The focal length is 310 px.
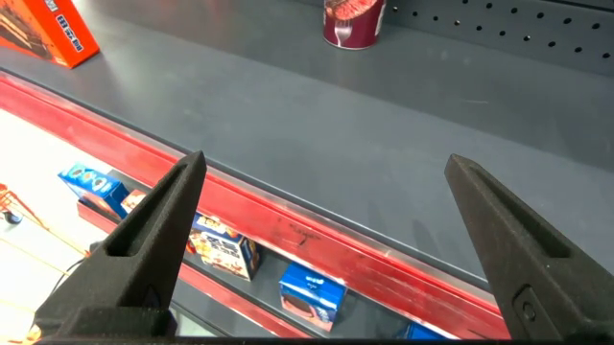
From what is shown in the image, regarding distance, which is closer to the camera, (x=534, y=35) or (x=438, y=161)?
(x=438, y=161)

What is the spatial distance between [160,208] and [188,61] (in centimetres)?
31.3

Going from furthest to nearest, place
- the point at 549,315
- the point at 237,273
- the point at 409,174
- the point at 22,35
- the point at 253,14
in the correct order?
the point at 237,273 → the point at 253,14 → the point at 22,35 → the point at 409,174 → the point at 549,315

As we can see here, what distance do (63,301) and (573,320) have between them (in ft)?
0.341

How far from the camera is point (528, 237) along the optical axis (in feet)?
0.271

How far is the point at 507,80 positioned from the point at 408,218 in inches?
8.89

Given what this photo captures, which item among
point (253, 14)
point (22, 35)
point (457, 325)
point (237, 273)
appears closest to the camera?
point (457, 325)

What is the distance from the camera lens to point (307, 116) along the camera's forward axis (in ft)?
1.021

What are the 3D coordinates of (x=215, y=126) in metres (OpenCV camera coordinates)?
(-0.086, -0.042, 0.297)

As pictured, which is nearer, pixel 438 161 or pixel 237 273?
pixel 438 161

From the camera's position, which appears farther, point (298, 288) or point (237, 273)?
point (237, 273)

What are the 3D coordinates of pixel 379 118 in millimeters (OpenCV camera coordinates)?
(72, -53, 311)

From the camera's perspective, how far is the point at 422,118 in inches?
12.29

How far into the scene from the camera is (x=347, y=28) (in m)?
0.368

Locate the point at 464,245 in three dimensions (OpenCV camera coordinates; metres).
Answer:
(0.117, 0.055, 0.230)

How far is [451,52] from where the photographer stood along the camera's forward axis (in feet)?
1.249

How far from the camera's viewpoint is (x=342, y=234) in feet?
0.784

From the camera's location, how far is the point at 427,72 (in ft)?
1.170

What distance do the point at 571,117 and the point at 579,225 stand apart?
0.441 feet

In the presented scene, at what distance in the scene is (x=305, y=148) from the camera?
0.941 feet

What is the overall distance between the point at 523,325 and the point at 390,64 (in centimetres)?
33.4

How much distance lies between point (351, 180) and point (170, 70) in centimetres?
23.7

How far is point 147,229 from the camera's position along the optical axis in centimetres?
8.5
